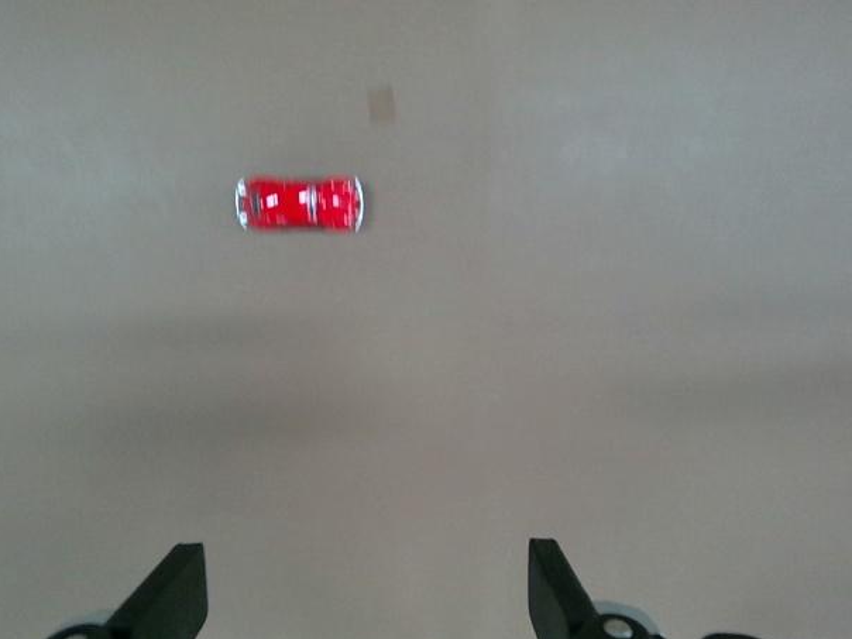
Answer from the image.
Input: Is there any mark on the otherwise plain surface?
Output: Yes, there is a small, faint tan square patch on it.
Input: Work out where to send the fingers, relative to themselves, to reach the small red car seen at (x=299, y=205). I need it in centimeters. Number only. Count right and down and forward as positive.
Output: (-8.4, -15.8, 33.9)
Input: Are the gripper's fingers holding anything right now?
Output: No, the gripper's fingers are apart with nothing between them.
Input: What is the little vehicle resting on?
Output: a plain greyish-beige surface
